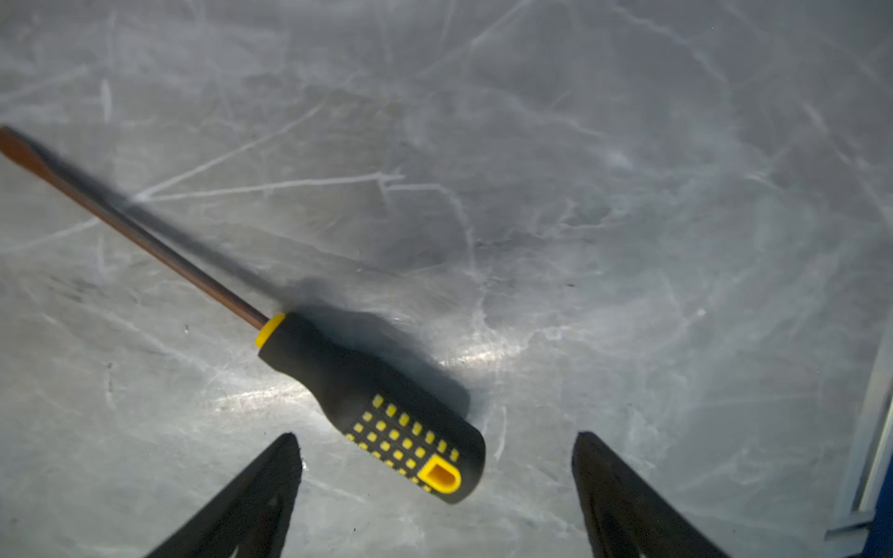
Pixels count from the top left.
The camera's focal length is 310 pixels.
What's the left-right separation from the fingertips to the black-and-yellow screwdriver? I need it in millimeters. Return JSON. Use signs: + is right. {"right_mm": -19}
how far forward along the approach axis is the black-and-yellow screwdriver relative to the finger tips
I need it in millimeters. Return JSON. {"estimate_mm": 15}
